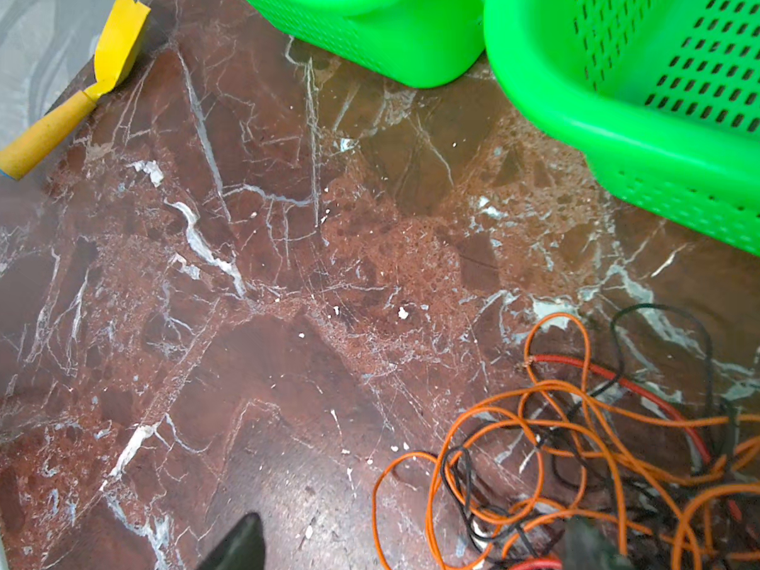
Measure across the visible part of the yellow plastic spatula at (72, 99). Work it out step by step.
True size ≈ 19.5 cm
Edges: (12, 177), (145, 6)
Size in pixels = sqrt((145 - 12)^2 + (177 - 6)^2) = 217 px
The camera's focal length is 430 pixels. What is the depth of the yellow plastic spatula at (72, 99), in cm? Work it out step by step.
Distance from the camera = focal length * true size / size in pixels = 430 * 19.5 / 217 = 38.6 cm
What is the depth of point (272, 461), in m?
0.235
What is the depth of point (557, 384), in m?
0.187
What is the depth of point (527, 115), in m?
0.137
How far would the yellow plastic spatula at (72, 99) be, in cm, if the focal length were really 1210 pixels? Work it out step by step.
Distance from the camera = focal length * true size / size in pixels = 1210 * 19.5 / 217 = 108.7 cm
